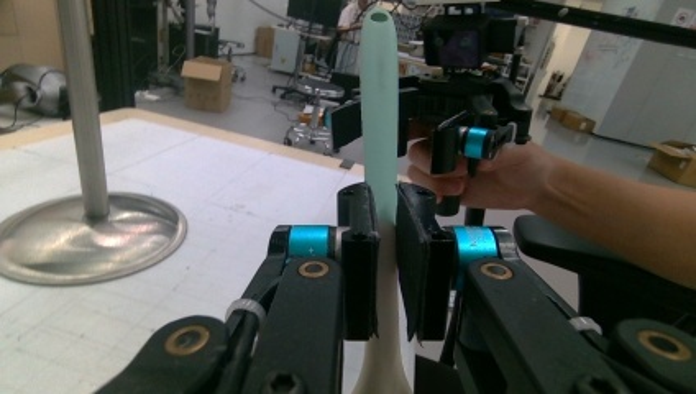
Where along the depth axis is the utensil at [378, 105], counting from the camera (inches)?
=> 4.4
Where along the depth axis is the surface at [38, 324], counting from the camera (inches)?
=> 9.1
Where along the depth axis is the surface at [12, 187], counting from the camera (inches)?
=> 14.2
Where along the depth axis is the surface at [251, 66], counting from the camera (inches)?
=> 178.4
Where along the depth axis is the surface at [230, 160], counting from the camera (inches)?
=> 20.7
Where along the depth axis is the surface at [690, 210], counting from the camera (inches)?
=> 11.9
